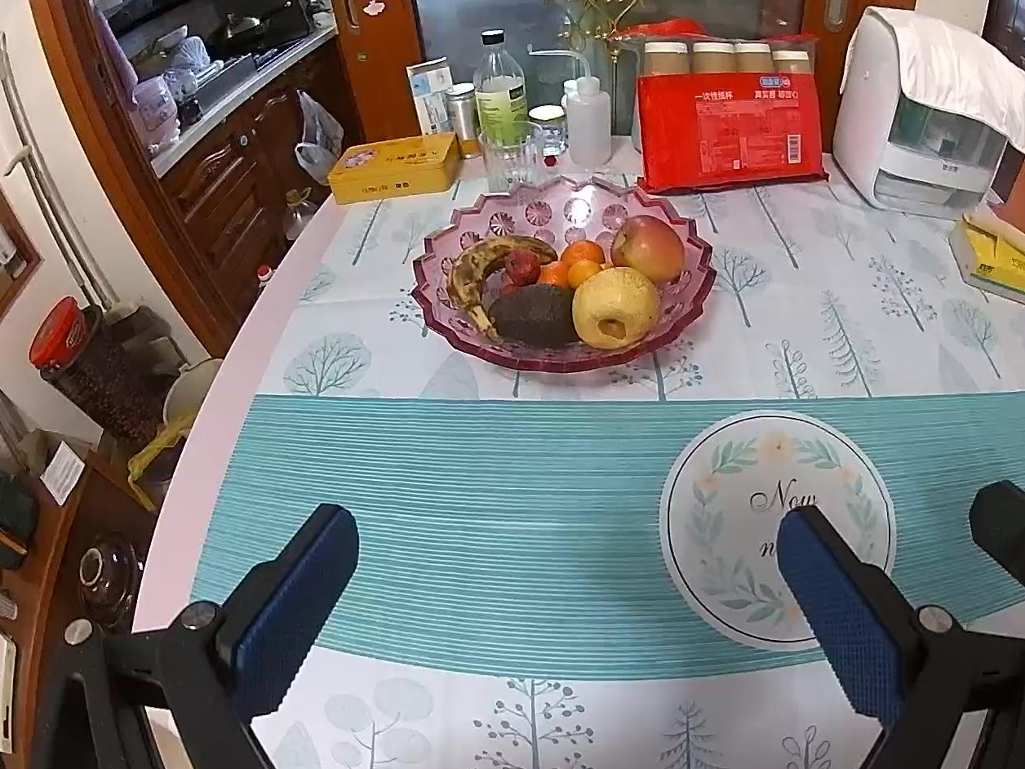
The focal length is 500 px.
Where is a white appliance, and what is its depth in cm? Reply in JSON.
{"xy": [931, 115], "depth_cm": 47.4}
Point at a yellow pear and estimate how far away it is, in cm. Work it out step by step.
Position in the image: (615, 308)
Edges: (574, 328), (655, 288)
Span in pixels = sqrt((655 - 574)**2 + (328 - 288)**2) = 90 px
Actual span ~ 7.2 cm
Distance from the camera = focal length * actual span / span in pixels = 500 * 7.2 / 90 = 40.0 cm
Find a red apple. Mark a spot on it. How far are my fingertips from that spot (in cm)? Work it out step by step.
Where the fingertips would meet: pixel (561, 499), depth ~ 13.1 cm
Red apple: pixel (648, 246), depth ~ 43.7 cm
Forward = object depth - fingertip depth = 43.7 - 13.1 = 30.6 cm
Right of the fingertips ~ 7.8 cm
Down from the fingertips ~ -14.4 cm
Straight-line distance = sqrt(forward**2 + right**2 + down**2) = sqrt(30.6**2 + 7.8**2 + (-14.4)**2) = 34.7 cm
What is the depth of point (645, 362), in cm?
45.7
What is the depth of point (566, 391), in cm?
44.2
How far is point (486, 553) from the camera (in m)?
0.35
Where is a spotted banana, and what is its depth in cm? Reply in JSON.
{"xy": [462, 279], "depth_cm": 44.9}
